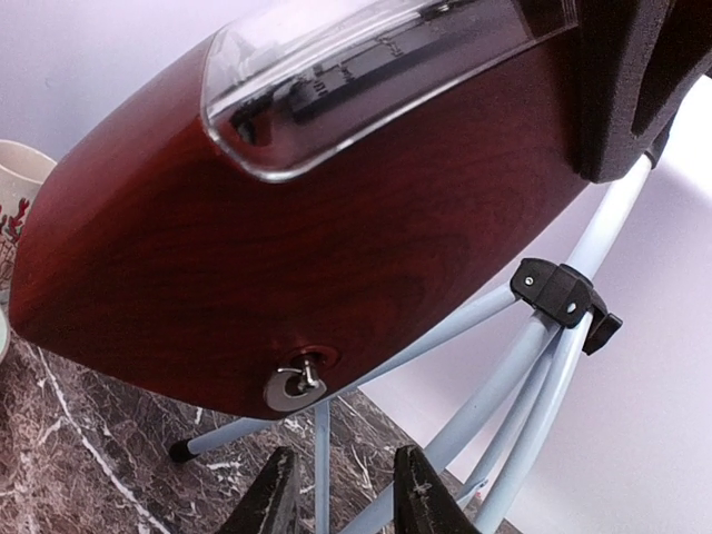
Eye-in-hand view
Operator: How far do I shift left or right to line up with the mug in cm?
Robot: 31.7 to the left
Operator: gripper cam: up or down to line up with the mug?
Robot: up
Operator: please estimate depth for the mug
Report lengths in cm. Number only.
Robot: 27.6
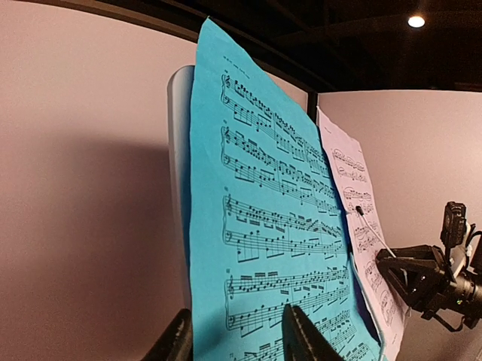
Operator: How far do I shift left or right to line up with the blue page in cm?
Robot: 1.7 to the right
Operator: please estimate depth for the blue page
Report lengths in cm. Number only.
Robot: 14.5
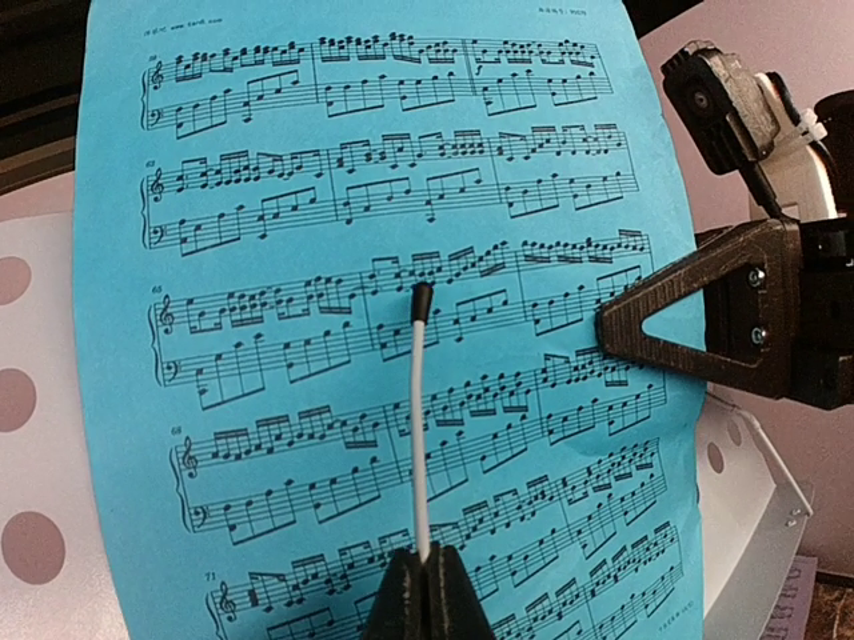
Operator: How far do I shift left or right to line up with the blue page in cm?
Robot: 3.8 to the left
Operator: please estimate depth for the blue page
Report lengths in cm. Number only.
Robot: 12.2
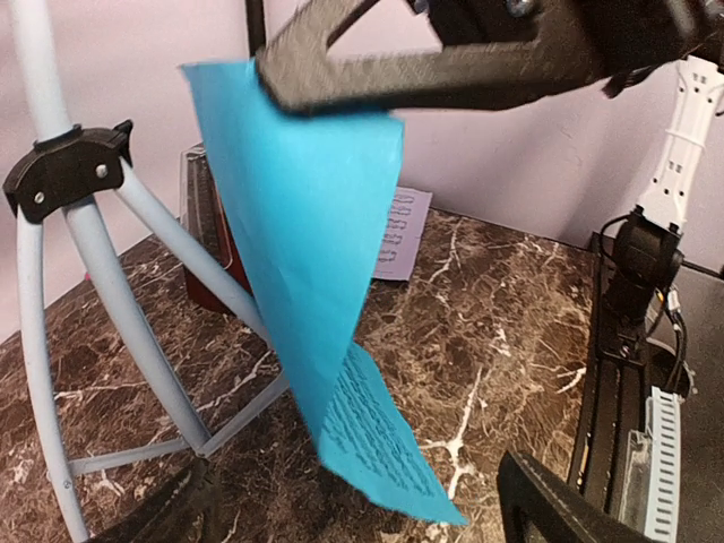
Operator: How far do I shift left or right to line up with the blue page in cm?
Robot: 1.2 to the left
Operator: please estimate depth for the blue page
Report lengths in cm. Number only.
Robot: 8.0
